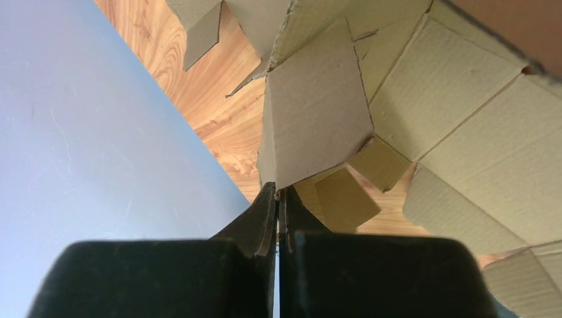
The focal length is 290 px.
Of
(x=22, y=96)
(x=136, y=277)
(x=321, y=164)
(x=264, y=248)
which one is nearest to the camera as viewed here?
(x=136, y=277)

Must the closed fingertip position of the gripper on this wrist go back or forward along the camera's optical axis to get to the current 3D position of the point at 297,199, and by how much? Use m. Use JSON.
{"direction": "back", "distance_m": 0.030}

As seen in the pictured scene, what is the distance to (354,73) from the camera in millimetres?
108

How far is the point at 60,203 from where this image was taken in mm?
492

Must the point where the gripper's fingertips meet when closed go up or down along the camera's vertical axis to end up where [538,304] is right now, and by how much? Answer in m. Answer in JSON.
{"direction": "down", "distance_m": 0.086}

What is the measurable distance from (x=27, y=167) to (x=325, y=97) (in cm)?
57.3

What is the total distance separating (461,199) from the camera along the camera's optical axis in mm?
223

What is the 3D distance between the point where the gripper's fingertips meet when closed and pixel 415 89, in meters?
0.127

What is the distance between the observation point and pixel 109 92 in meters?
0.544

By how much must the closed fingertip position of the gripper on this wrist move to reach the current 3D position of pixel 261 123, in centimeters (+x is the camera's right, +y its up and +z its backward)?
(-1.5, 6.1, -21.7)

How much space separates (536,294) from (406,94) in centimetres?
17.0

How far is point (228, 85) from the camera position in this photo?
363mm

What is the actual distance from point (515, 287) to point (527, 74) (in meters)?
0.160

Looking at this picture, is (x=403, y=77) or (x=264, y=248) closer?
(x=264, y=248)

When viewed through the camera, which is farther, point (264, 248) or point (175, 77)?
point (175, 77)

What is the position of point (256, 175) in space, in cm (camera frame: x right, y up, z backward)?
(-3.7, -3.2, -48.5)

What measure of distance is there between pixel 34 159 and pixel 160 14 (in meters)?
0.343

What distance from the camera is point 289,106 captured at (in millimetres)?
122

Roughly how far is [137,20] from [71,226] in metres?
0.369

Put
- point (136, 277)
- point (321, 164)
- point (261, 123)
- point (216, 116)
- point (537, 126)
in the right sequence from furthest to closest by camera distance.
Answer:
point (216, 116), point (261, 123), point (537, 126), point (321, 164), point (136, 277)

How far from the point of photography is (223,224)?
2.057ft

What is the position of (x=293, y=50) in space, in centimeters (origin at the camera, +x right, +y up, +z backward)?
(0.7, 4.8, -12.7)

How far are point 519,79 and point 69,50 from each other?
65.1cm

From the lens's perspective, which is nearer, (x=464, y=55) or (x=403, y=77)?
(x=464, y=55)

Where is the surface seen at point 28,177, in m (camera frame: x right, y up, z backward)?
(-0.421, -0.035, -0.474)

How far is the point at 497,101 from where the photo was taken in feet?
0.544

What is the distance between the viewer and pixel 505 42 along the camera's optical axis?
0.481 feet
